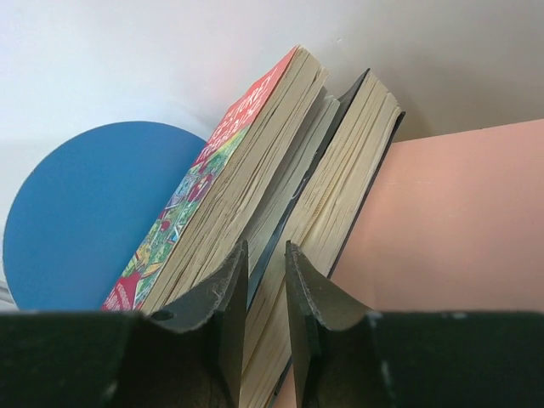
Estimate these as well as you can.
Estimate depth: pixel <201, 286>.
3.8 in

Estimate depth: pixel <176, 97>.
11.2 in

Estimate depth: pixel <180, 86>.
10.9 in

